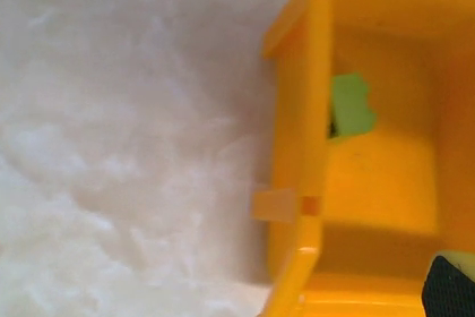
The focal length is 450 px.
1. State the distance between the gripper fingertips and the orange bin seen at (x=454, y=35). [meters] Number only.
0.230
